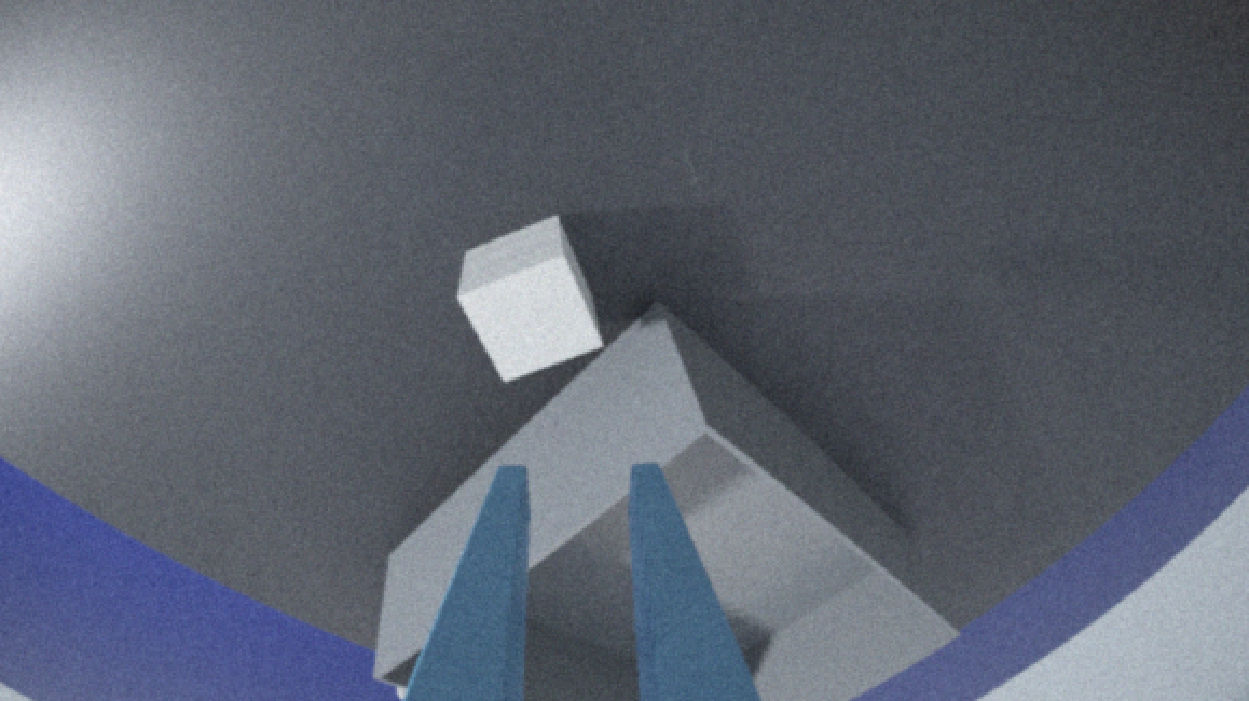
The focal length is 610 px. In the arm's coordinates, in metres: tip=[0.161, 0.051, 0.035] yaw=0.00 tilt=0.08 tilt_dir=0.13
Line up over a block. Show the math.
Block: at (529, 300)
Spot straight below the gripper: (558, 319)
Offset right in the picture ~ -0.009 m
Offset up in the picture ~ 0.008 m
Picture right, in the arm's axes = (cos(yaw), sin(yaw)) = (cos(0.00), sin(0.00)) = (1.000, 0.000)
Picture up, in the arm's axes = (-sin(yaw), cos(yaw)) = (0.000, 1.000)
Move = offset right * picture right + offset up * picture up = -0.009 * (1.000, 0.000) + 0.008 * (0.000, 1.000) = (-0.009, 0.008) m
Target = tip + move = (0.161, 0.051) + (-0.009, 0.008) = (0.152, 0.059) m
Distance to move = sqrt((-0.009)**2 + 0.008**2) = 0.012 m
Lined up before the move (within 0.02 m)? 0.012 < 0.02, so yes
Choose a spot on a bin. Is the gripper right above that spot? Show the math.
Bin: at (740, 529)
Spot straight below the gripper: (558, 319)
Offset right in the picture ~ 0.097 m
Offset up in the picture ~ -0.154 m
Picture right, in the arm's axes = (cos(yaw), sin(yaw)) = (cos(0.00), sin(0.00)) = (1.000, 0.000)
Picture up, in the arm's axes = (-sin(yaw), cos(yaw)) = (0.000, 1.000)
Move = offset right * picture right + offset up * picture up = 0.097 * (1.000, 0.000) + (-0.154) * (0.000, 1.000) = (0.097, -0.154) m
Target = tip + move = (0.161, 0.051) + (0.097, -0.154) = (0.258, -0.103) m
Distance to move = sqrt(0.097**2 + (-0.154)**2) = 0.182 m
Lined up (within 0.02 m)? 0.182 >= 0.02, so no
